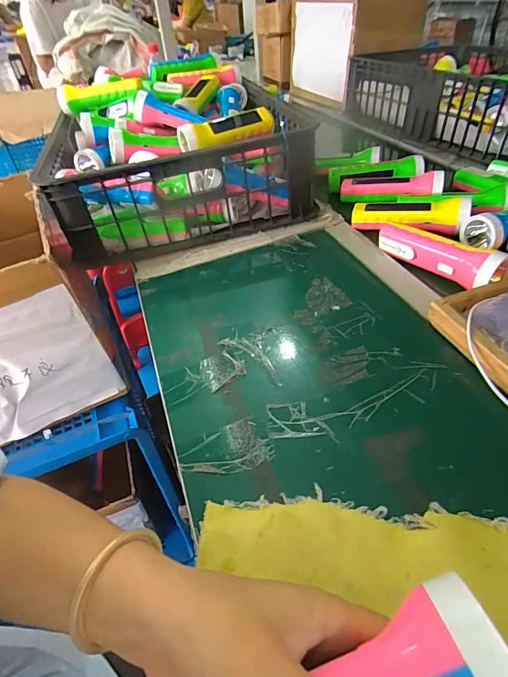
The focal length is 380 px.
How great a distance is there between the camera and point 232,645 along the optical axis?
0.144 meters

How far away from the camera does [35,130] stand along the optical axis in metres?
1.131

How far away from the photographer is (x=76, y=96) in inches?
29.25

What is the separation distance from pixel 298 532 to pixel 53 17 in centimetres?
222.9

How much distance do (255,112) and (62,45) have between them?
1350 millimetres

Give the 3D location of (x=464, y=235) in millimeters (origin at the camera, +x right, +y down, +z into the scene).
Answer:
(282, -138, 506)

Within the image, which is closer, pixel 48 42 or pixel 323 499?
pixel 323 499

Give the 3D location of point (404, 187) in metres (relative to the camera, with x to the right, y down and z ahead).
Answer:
(0.245, -0.247, 0.617)

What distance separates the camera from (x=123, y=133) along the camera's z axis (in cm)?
61.5

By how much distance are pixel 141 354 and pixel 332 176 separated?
0.995 metres

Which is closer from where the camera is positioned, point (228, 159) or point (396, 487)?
point (396, 487)

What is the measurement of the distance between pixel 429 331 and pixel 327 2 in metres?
1.029

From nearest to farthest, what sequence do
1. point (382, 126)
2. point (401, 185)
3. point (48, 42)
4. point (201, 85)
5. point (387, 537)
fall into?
point (387, 537) < point (401, 185) < point (201, 85) < point (382, 126) < point (48, 42)

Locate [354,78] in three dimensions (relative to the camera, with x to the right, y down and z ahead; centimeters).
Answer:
(25.4, -66.0, 96.0)

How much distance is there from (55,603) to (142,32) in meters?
1.821

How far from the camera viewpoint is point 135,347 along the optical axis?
1.398m

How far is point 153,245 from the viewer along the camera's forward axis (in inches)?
22.92

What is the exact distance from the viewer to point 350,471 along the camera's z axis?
30.4 cm

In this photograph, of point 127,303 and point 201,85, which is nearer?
point 201,85

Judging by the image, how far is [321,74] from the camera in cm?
123.0

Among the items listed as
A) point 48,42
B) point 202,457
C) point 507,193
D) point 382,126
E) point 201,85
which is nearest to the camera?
point 202,457

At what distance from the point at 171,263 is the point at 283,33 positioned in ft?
3.456

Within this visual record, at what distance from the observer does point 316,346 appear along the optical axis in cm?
41.0
